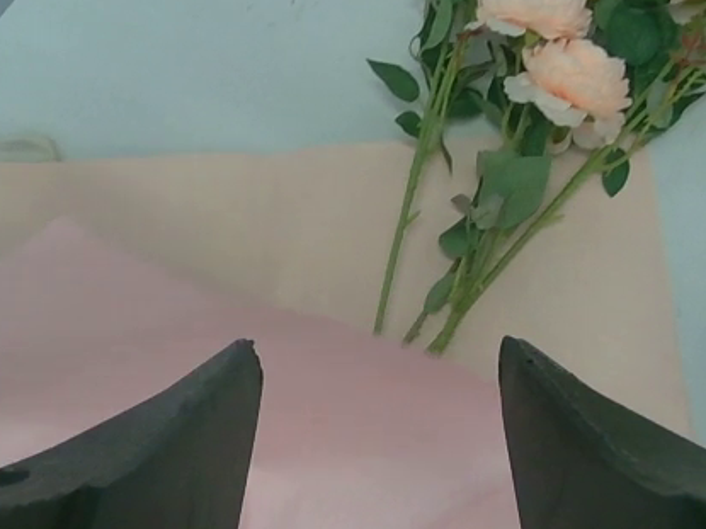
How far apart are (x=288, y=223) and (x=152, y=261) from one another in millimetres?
107

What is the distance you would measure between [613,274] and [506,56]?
0.157 meters

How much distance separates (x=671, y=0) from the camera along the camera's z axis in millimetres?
430

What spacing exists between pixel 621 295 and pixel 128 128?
398 mm

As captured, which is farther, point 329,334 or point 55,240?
point 55,240

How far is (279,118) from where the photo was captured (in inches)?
20.17

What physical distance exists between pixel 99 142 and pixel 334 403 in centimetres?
29.8

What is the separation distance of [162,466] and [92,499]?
0.73 inches

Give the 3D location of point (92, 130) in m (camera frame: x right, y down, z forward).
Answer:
(-0.213, -0.110, 0.555)

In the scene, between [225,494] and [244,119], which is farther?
[244,119]

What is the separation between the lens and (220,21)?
0.562 meters

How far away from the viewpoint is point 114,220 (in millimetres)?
518

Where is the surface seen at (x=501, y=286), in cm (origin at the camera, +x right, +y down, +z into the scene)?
(9.5, 1.4, 42.4)

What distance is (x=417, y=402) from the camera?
0.410 meters

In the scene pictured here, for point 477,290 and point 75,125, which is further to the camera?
point 75,125

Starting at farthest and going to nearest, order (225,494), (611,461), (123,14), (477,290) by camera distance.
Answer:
(123,14) → (477,290) → (225,494) → (611,461)

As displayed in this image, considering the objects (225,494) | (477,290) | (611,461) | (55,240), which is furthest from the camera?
(55,240)

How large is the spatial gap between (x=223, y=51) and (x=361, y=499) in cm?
36.7

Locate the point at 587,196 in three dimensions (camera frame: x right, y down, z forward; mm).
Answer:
(155, -45, 430)

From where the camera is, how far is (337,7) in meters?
0.535

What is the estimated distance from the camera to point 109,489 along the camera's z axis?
7.1cm

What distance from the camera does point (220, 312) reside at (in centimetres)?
46.6

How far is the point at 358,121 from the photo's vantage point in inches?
19.42
